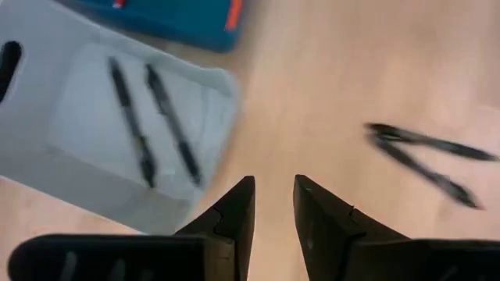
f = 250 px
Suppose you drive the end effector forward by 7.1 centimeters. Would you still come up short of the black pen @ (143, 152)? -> yes
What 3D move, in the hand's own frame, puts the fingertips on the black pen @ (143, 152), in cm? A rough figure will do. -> left 12 centimeters, down 4 centimeters, forward 15 centimeters
